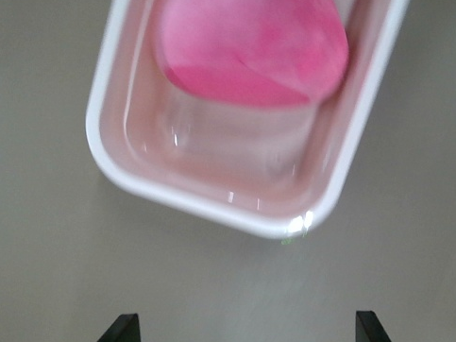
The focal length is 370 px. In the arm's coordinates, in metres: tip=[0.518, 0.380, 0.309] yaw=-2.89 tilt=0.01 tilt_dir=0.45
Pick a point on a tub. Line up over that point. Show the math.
Tub: at (252, 217)
Where the gripper would land: (259, 230)
Error right in the picture ≈ -0.006 m
Error up in the picture ≈ 0.011 m
Picture right, in the arm's axes = (cos(yaw), sin(yaw)) = (cos(-2.89), sin(-2.89)) = (-0.969, -0.249)
Picture up, in the arm's axes = (-sin(yaw), cos(yaw)) = (0.249, -0.969)
Move = error right × picture right + error up × picture up = -0.006 × (-0.969, -0.249) + 0.011 × (0.249, -0.969) = (0.009, -0.009) m
Goal = tip + move = (0.518, 0.380) + (0.009, -0.009) = (0.527, 0.371) m
Length of the move = √(0.009² + (-0.009)²) = 0.013 m
Already lined up (within 0.02 m)? 0.013 < 0.02, so yes
